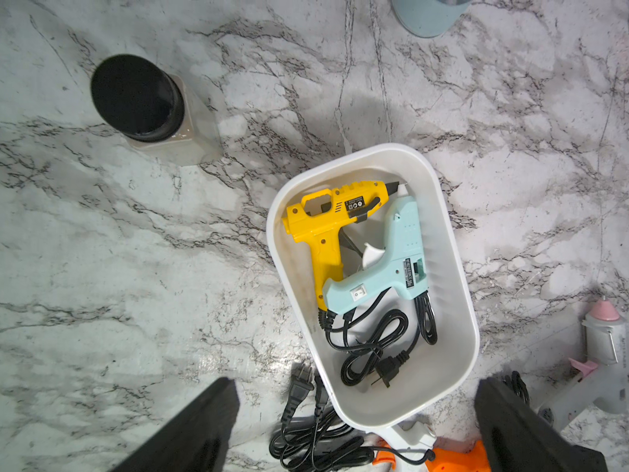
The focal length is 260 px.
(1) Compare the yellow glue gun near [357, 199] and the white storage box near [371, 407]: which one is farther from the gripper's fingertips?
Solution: white storage box
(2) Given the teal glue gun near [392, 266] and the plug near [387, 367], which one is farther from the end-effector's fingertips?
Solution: plug
